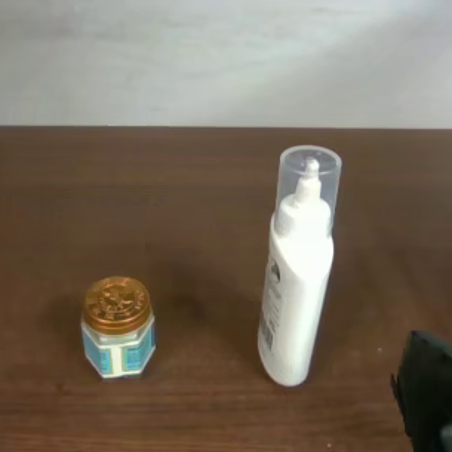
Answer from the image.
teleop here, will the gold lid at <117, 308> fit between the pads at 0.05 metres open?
yes
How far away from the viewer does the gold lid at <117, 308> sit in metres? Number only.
0.274
